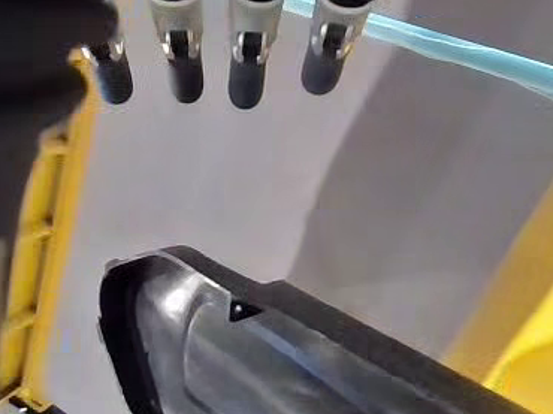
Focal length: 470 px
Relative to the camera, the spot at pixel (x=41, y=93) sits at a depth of 56 millimeters.
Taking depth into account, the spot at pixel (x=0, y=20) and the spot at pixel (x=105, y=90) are 167 millimeters apart.
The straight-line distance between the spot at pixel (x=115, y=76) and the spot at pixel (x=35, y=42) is 151 millimeters.
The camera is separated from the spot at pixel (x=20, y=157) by 57 millimeters.
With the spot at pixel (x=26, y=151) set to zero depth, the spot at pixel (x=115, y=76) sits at 137 millimeters.
